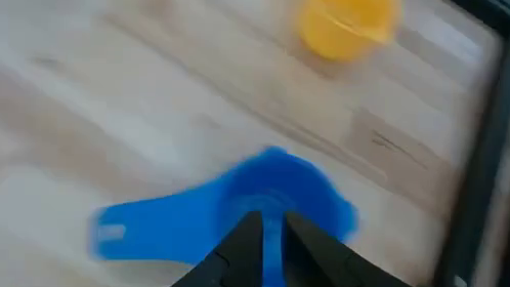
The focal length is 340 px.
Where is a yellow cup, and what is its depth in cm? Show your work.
Location: (350, 8)
Edges: (299, 20), (396, 20)
Apparent span = 396 − 299 = 97 px
Physical span ≈ 7.5 cm
Depth = focal length × physical span / apparent span = 340 × 7.5 / 97 = 26.3 cm
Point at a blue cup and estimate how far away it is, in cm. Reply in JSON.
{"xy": [170, 228], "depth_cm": 17.2}
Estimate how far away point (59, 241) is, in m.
0.202
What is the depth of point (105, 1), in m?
0.262
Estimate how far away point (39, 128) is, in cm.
22.0
